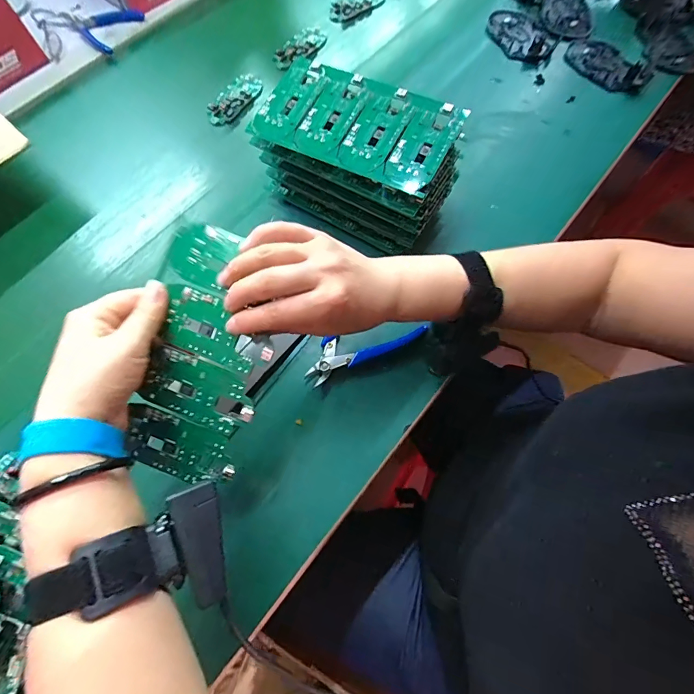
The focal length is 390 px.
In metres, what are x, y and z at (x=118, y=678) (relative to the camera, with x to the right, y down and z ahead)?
(-0.107, 0.155, 0.184)

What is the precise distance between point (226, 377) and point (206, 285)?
0.070m

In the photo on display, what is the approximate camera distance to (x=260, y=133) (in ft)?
1.265

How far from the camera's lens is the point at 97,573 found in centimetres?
20.1

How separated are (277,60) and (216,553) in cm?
65.6

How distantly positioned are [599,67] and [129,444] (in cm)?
73.3

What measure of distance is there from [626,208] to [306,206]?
902mm

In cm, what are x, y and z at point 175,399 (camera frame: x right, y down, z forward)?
(-12.9, 4.0, 29.8)

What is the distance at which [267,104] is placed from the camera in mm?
398

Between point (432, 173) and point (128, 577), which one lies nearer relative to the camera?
point (128, 577)

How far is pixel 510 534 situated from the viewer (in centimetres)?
25.9

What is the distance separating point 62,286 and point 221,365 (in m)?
0.343

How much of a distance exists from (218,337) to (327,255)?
10.1cm

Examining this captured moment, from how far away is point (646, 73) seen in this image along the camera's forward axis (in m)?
0.529

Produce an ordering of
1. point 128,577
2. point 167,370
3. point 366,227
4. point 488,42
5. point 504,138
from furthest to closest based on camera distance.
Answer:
1. point 488,42
2. point 504,138
3. point 366,227
4. point 167,370
5. point 128,577

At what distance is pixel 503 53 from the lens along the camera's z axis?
56.7 centimetres

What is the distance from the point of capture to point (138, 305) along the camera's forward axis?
28.2cm

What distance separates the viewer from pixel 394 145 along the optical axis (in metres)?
0.375

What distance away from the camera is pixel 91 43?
0.591 m

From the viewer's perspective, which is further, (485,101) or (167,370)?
(485,101)

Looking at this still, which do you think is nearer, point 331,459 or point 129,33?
point 331,459

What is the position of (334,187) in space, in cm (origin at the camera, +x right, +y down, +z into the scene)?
(-1.3, -16.3, 40.1)

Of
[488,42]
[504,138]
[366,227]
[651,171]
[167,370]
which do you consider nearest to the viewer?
[167,370]
